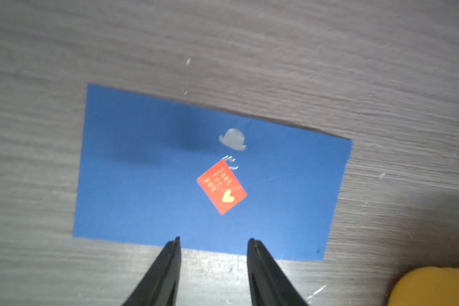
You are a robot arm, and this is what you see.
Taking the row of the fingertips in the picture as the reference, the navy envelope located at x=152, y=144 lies above it.
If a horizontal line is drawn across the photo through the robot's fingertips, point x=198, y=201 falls above it.
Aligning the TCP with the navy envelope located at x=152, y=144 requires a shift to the left.
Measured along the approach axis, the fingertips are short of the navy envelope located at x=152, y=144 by 6cm.
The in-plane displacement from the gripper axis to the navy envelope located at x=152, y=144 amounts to 4cm to the left and 3cm up.
